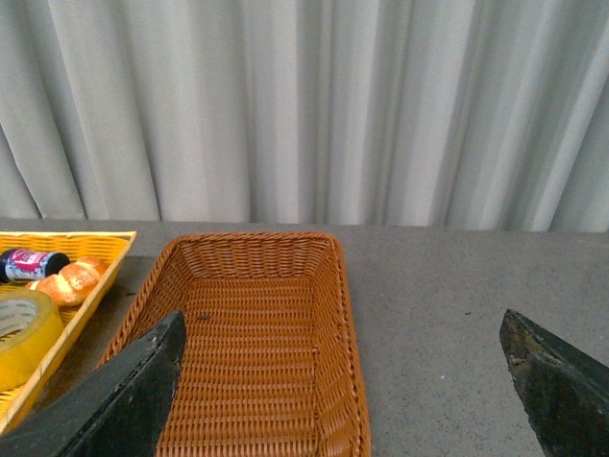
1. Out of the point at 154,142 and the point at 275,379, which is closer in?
point at 275,379
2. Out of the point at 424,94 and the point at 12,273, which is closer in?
point at 12,273
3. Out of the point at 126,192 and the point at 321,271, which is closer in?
point at 321,271
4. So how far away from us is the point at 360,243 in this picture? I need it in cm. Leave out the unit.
68.2
